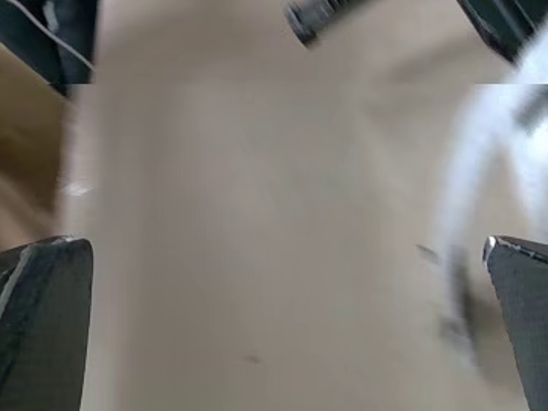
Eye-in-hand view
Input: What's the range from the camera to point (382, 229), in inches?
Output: 7.1 inches
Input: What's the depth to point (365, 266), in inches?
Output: 6.9 inches
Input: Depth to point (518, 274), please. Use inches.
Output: 3.8 inches
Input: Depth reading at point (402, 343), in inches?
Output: 6.2 inches
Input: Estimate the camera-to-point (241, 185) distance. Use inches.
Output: 8.4 inches
